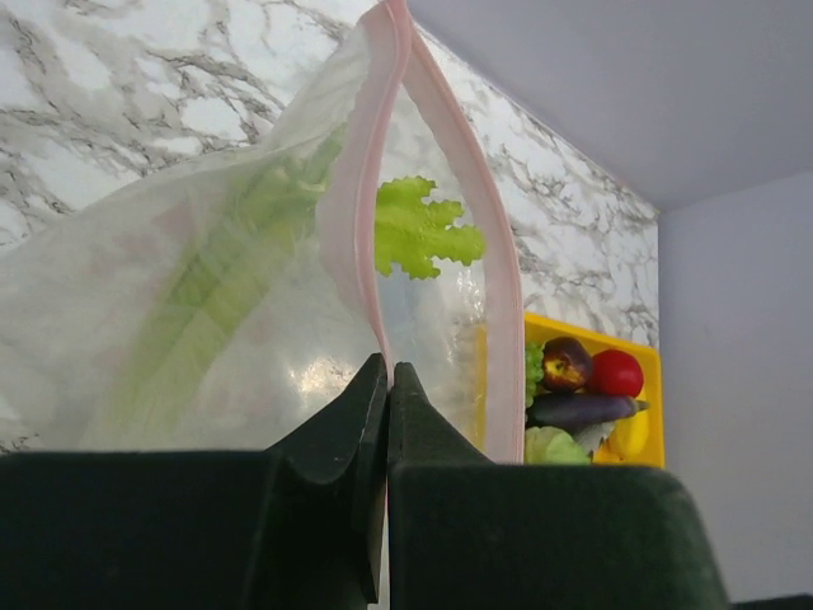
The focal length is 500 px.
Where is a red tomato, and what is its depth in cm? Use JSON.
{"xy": [616, 371], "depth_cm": 71.2}
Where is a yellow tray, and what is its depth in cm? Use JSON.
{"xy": [540, 329], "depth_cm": 62.6}
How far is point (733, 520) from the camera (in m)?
0.789
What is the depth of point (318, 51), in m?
0.534
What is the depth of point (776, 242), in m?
0.844
